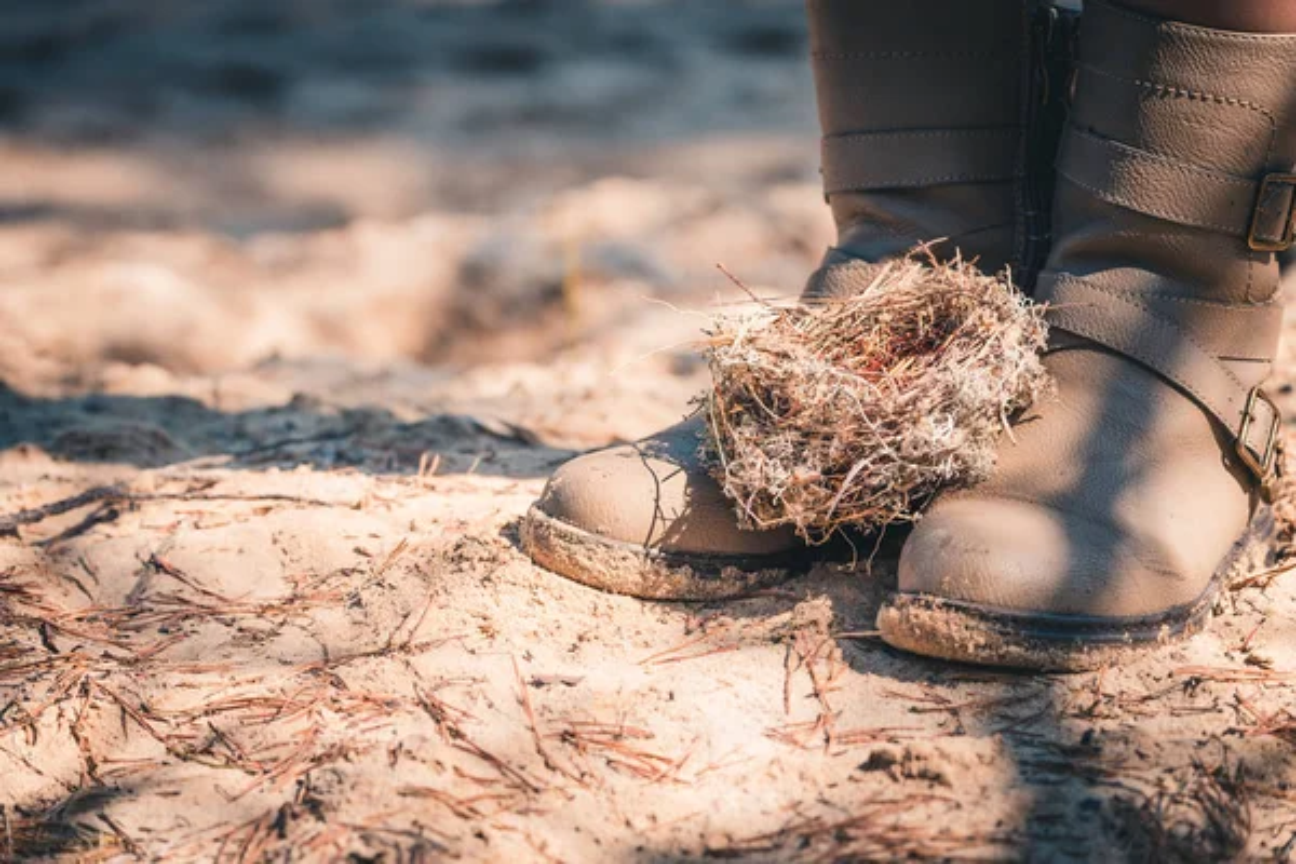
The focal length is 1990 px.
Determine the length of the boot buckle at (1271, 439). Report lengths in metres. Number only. 0.035
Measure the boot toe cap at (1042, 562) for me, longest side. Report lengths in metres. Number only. 0.088
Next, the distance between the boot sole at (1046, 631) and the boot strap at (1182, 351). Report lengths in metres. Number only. 0.103
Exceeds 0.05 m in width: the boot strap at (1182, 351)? no
